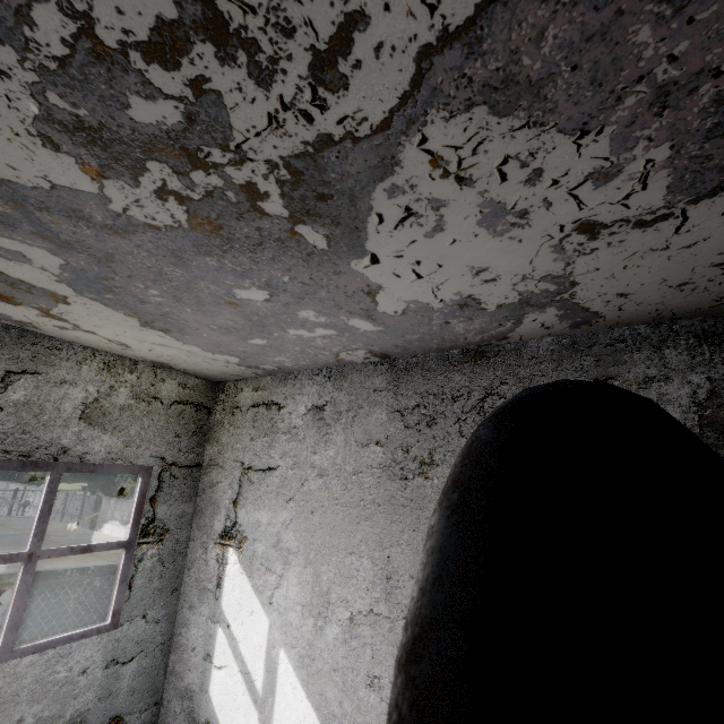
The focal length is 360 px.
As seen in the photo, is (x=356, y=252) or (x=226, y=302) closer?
(x=356, y=252)

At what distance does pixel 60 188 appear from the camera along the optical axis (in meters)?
2.48

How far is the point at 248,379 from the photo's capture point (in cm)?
734

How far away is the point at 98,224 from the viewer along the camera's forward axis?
284 cm

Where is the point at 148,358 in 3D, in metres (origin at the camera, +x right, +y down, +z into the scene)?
(-3.74, -0.07, 6.35)

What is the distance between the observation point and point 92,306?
171 inches

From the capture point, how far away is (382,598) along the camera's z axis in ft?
15.6

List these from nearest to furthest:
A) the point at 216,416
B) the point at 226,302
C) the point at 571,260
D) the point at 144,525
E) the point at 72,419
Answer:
the point at 571,260 → the point at 226,302 → the point at 72,419 → the point at 144,525 → the point at 216,416

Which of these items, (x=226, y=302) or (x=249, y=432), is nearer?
(x=226, y=302)

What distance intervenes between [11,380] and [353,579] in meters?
5.49

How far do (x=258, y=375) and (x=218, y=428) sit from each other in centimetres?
144

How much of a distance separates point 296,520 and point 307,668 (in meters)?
1.89

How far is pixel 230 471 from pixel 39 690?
3.61 meters

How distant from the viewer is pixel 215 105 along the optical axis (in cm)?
186

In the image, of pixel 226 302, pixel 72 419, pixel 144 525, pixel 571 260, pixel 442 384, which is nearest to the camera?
pixel 571 260

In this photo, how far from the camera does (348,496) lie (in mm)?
5418

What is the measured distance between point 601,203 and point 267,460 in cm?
593

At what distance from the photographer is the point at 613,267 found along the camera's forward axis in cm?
305

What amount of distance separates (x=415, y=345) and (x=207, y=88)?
12.5 ft

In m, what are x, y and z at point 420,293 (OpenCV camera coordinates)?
(0.59, -0.69, 3.65)

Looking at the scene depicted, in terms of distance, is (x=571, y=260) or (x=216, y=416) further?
(x=216, y=416)

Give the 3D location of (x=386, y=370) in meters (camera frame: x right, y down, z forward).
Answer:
(0.38, 0.13, 5.69)

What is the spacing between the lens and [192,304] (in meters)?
4.16
